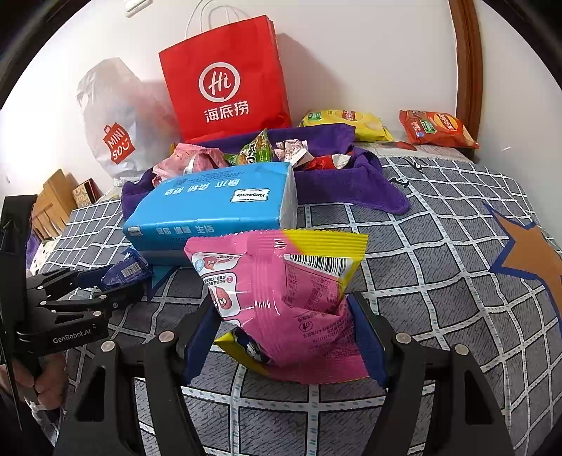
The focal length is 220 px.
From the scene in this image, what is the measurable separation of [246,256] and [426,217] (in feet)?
0.593

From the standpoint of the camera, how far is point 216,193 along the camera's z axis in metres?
0.161

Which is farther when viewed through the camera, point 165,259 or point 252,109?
point 252,109

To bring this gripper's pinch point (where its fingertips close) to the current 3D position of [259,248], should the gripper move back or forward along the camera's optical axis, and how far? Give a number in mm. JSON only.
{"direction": "back", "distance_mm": 27}

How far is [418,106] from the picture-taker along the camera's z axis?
388 millimetres

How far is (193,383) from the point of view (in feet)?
0.331

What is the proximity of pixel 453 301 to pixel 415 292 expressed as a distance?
1.32 inches

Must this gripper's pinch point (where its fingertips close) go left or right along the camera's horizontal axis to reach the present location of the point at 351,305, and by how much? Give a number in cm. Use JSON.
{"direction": "right", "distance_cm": 3.1}

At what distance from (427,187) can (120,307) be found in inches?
14.11

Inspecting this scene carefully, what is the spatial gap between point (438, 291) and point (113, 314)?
286mm

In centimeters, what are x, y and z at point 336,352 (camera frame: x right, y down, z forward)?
(2.4, 5.4, 9.1)

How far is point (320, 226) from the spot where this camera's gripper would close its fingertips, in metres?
0.095

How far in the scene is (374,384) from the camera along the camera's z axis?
0.093 m

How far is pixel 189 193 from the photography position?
17.0 cm

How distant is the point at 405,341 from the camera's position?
0.217ft

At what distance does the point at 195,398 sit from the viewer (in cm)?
9.4

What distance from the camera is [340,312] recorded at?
93 millimetres

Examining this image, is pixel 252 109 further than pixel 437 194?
Yes

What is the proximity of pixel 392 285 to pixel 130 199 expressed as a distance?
338 mm

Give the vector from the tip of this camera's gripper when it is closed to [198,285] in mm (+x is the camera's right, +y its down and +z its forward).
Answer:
(-75, 3, 41)

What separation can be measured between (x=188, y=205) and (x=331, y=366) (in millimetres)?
150

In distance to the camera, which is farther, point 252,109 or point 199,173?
point 252,109

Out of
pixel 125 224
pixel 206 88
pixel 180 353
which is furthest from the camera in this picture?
pixel 206 88

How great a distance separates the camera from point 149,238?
164 mm

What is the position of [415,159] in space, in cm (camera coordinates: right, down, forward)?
(19.8, -12.3, 27.4)

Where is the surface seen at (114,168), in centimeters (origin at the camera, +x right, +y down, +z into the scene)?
(-42.5, -17.4, 39.1)

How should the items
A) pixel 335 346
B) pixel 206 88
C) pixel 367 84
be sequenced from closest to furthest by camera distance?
pixel 335 346 → pixel 206 88 → pixel 367 84
